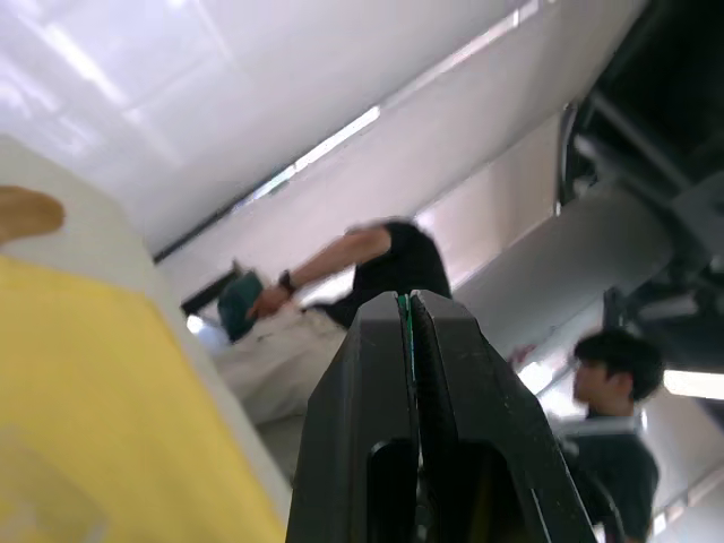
(1) How far from the camera would you say the point at (509, 408) is (millimeters)?
Solution: 63
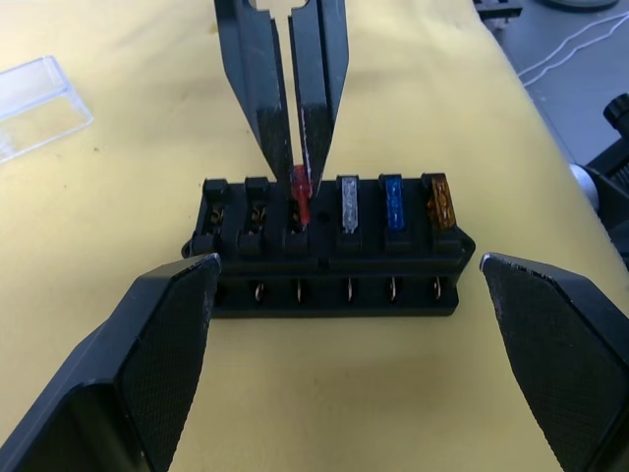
(2) How far from the camera would you say the point at (52, 128) is (millimeters)?
Solution: 209
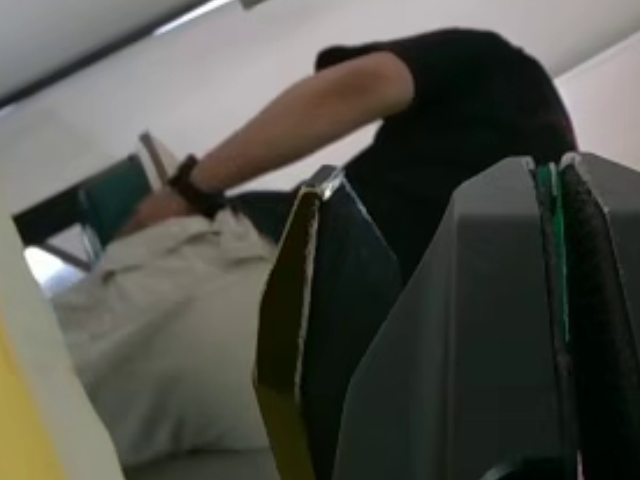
(3) How far from the camera would you say the point at (8, 437) is (millimeters)?
Solution: 576
